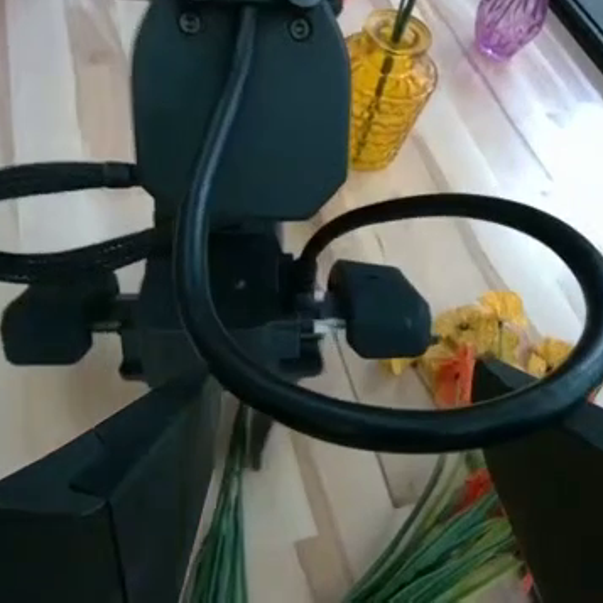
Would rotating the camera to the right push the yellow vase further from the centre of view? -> no
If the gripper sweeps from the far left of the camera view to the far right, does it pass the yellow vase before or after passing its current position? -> after
